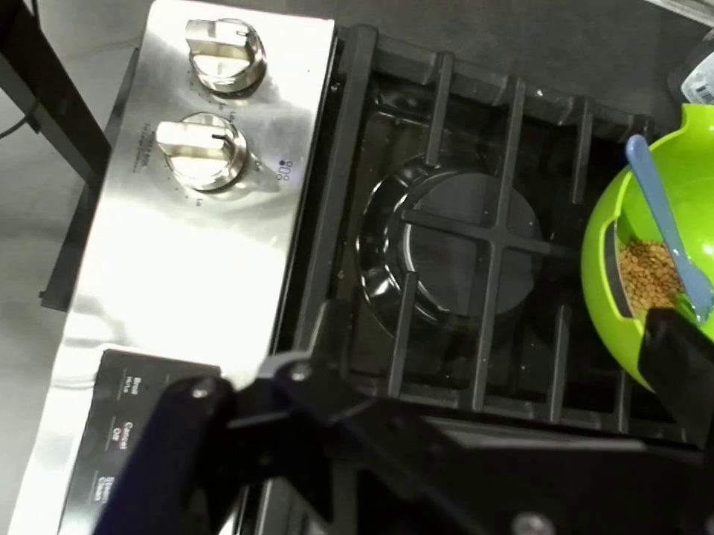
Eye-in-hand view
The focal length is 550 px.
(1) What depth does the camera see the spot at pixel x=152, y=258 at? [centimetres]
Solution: Close to 37.4 cm.
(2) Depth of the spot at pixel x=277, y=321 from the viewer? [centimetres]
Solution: Roughly 36.3 cm from the viewpoint.
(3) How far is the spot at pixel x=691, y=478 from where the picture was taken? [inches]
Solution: Depth: 3.0 in.
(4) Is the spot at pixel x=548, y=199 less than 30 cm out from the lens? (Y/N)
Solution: N
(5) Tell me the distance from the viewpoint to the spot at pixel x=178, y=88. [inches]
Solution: Estimated at 15.7 in.
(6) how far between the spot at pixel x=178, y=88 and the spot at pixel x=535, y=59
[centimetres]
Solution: 32.7 cm
